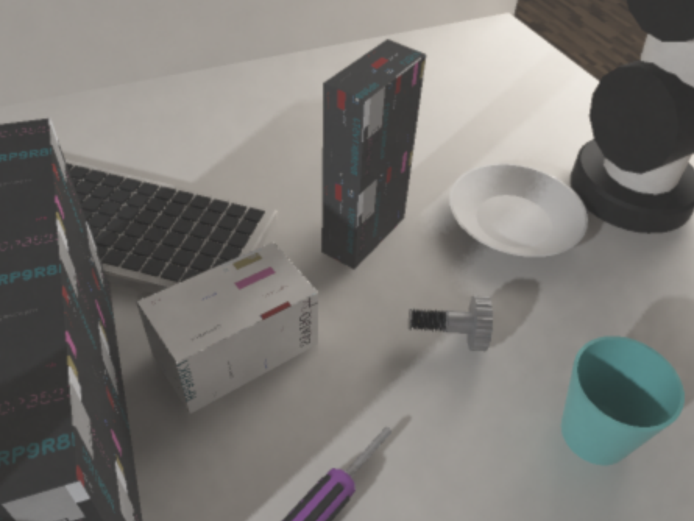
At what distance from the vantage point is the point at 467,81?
879 mm

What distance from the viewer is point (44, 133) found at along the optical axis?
0.459 meters

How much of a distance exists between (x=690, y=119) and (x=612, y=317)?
200 millimetres

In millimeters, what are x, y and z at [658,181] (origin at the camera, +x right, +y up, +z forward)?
(331, 84, 663)

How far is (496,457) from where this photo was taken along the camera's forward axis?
1.632ft

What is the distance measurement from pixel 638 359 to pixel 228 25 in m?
0.638

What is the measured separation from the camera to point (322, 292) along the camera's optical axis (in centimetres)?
60.9

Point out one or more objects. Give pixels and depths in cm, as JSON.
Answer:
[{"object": "cup", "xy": [619, 393], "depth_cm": 51.2}, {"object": "screwdriver", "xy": [322, 504], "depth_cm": 44.4}, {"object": "box", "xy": [35, 392], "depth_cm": 32.1}, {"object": "plate", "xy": [518, 209], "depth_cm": 69.4}]

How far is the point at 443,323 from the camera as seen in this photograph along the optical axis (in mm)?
552

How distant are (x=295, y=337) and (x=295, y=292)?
0.045 m

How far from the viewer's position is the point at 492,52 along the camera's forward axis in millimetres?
939

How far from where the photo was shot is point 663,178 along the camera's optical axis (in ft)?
2.162

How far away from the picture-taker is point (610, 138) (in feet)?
2.140

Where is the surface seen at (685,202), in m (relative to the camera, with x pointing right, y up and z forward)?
(0.364, 0.063, 0.667)
